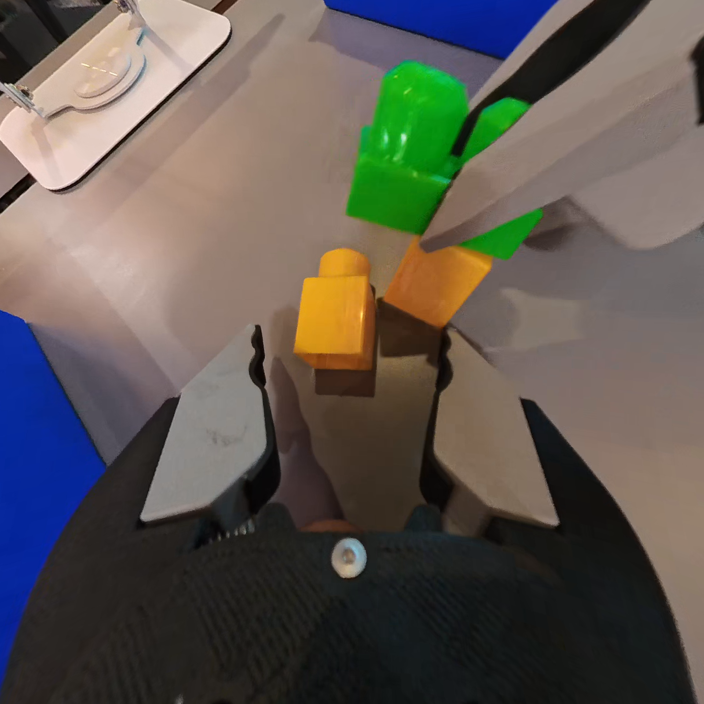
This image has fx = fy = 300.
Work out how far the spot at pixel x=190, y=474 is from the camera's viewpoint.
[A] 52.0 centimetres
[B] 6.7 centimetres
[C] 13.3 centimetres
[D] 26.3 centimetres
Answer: [B] 6.7 centimetres
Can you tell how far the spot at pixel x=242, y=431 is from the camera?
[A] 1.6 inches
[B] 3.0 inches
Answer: [B] 3.0 inches
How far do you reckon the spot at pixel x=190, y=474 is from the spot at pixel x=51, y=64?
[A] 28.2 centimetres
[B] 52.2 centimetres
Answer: [B] 52.2 centimetres
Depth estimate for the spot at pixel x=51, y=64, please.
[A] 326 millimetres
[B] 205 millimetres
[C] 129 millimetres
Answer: [A] 326 millimetres
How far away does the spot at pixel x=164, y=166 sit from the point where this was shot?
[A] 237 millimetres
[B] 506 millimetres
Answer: [A] 237 millimetres
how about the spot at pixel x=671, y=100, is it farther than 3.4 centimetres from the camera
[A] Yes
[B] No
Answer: [A] Yes
